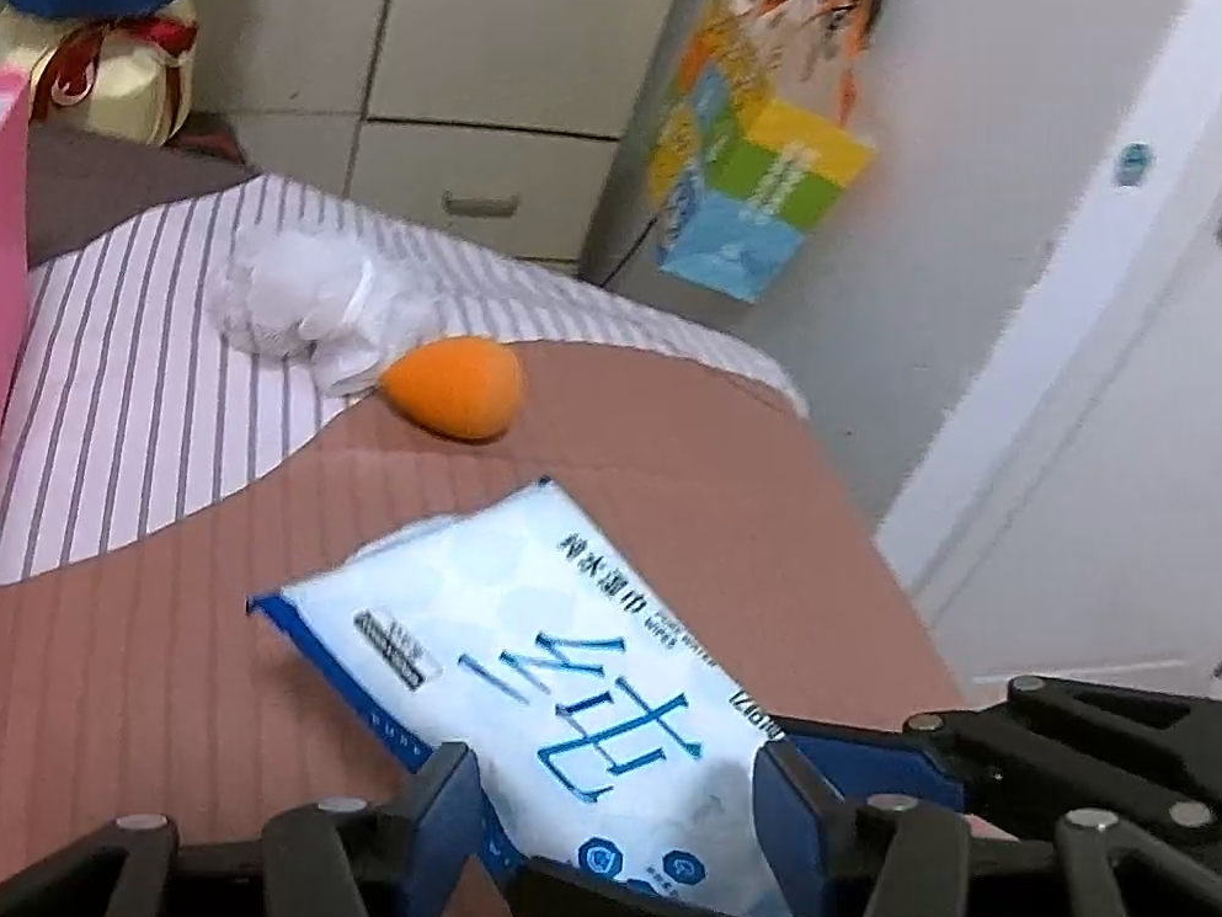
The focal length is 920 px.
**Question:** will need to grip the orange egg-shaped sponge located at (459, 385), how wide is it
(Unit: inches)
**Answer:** Approx. 2.1 in.

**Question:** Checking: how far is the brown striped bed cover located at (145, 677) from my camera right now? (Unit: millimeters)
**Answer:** Approx. 235 mm.

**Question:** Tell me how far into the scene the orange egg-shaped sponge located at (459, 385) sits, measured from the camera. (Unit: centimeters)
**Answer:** Approx. 32.9 cm.

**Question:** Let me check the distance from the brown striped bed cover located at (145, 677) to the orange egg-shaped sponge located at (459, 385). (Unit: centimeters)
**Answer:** Approx. 15.4 cm.

